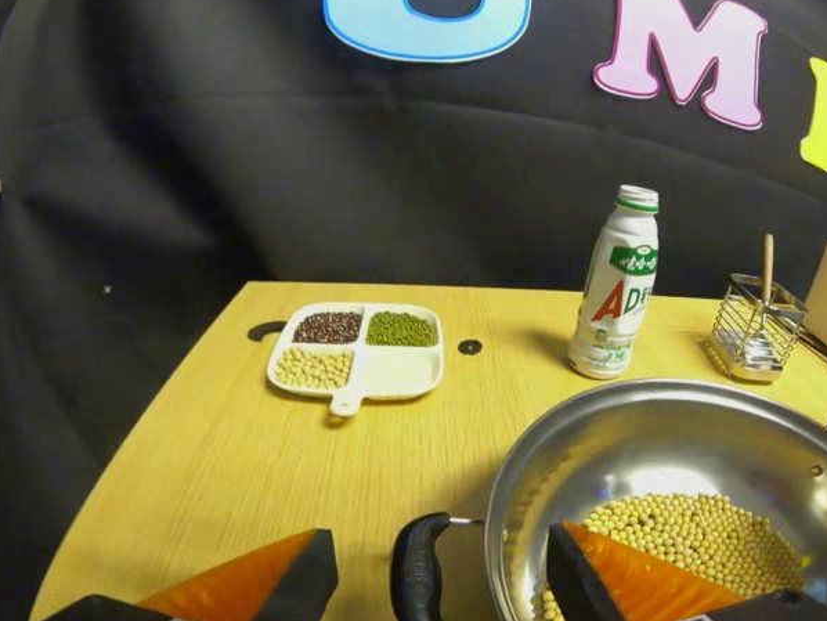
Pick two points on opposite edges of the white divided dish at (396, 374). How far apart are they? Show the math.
Physical size ≈ 16.0 cm
Edges: (268, 359), (443, 359)
Apparent size = 443 - 268 = 175 px
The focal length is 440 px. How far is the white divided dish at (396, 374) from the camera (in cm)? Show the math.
Depth = focal length × physical size / apparent size = 440 × 16.0 / 175 = 40.2 cm
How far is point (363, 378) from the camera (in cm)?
36.6
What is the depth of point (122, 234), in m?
0.499
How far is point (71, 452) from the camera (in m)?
0.471
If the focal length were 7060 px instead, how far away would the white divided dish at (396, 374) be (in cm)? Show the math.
Depth = focal length × physical size / apparent size = 7060 × 16.0 / 175 = 645.5 cm
